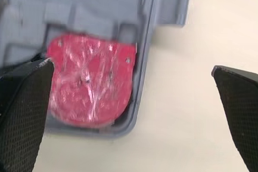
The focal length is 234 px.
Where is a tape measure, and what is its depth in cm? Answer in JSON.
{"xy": [89, 88], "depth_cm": 14.9}
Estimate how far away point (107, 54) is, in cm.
15.2
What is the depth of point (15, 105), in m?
0.063
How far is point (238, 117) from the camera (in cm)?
8.3
